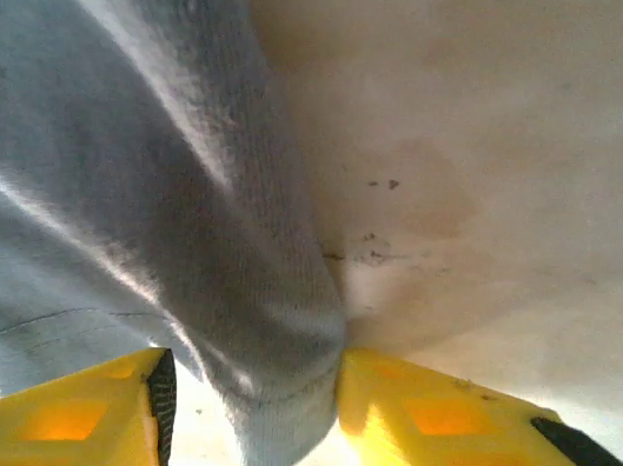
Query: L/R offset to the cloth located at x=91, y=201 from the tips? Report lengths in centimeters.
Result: 2.6 centimetres left.
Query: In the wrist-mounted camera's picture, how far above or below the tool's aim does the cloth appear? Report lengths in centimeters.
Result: 4.0 centimetres up.
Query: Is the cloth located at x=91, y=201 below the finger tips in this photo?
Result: No.
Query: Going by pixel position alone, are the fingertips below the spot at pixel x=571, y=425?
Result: No.
